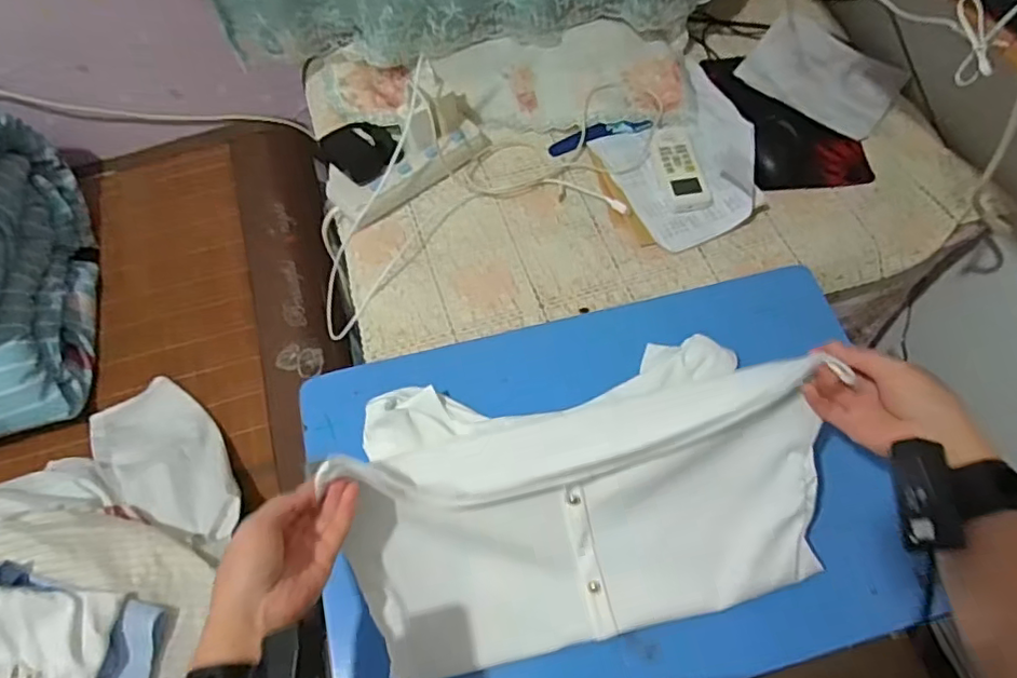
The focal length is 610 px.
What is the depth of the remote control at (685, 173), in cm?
79.4
